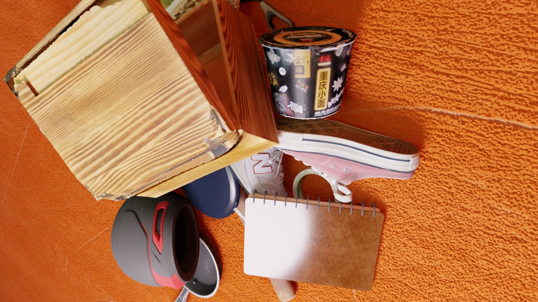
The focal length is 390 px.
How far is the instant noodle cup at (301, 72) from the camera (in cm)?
57.3
